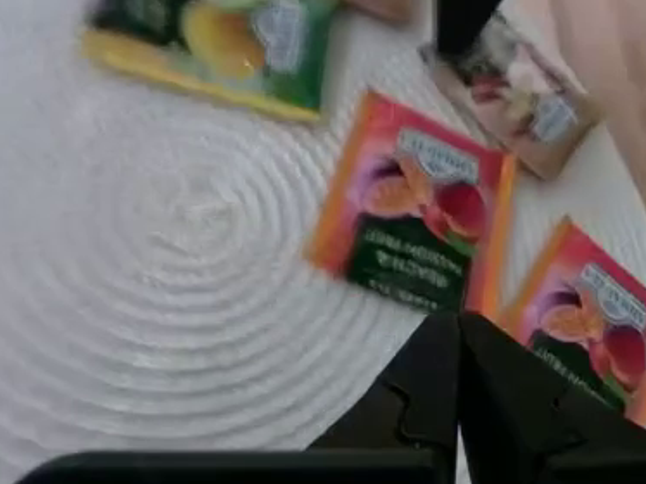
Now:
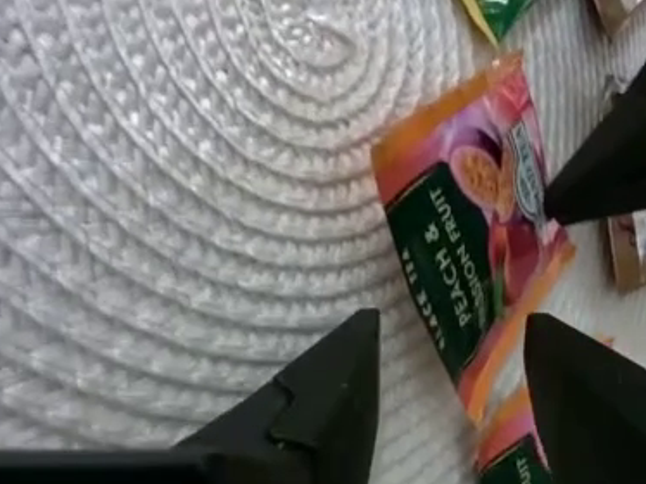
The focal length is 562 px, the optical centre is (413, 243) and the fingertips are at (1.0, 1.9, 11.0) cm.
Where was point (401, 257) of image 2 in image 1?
[369, 286]
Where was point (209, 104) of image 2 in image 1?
[172, 315]
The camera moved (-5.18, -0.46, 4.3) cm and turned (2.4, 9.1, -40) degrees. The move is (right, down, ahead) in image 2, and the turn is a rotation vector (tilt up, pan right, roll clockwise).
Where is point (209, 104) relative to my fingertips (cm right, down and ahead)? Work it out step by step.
In image 1: (172, 315)
Lens distortion: small
With the camera's turn undone = (172, 315) rotated by (-2.4, -9.1, 40) degrees = (68, 125)
Parallax in x = 68 − 209 = -141 px
Pixels from centre = 68 − 413 = -345 px
Depth = (focal length × move right − pixels from centre × move ahead) / parallax = (562 × (-5.18) − (-345) × 4.3) / (-141) = (-2911.16 − (-1483.5)) / (-141) = -1427.66 / (-141) = 10.1 cm
Right of the camera = (x − centre x) × depth / focal length = (209 − 413) × 10.1 / 562 = -3.7 cm
Down from the camera = (y − centre y) × depth / focal length = (104 − 243) × 10.1 / 562 = -2.5 cm
From the fingertips = (right, down, depth) − fingertips = (-3.7, -2.5, 10.1) − (1.0, 1.9, 11.0) = (-4.7, -4.4, -0.9) cm
Between the fingers? no
